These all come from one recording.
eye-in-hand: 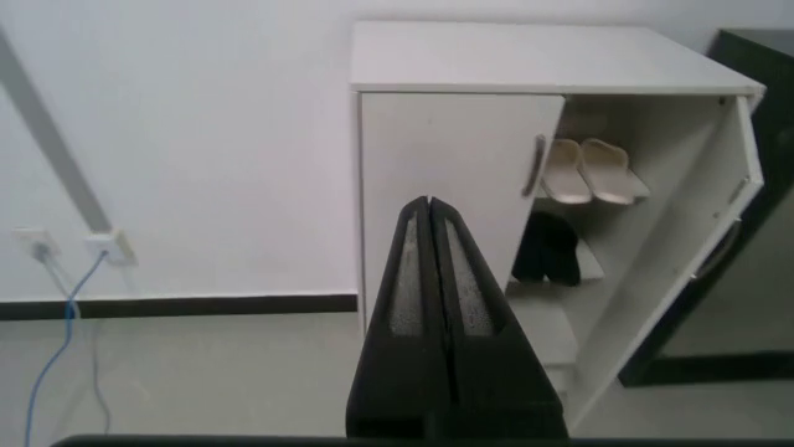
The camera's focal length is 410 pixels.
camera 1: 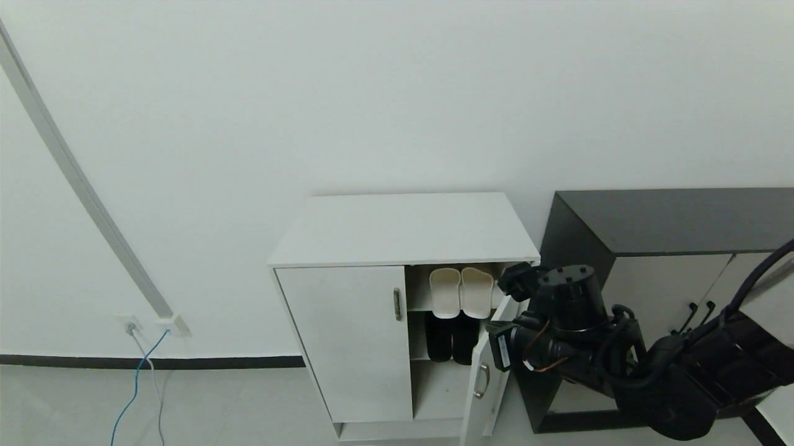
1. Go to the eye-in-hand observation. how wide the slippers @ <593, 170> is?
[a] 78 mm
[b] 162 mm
[a]
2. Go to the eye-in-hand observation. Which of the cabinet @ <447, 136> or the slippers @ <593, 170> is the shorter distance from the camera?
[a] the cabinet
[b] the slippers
[a]
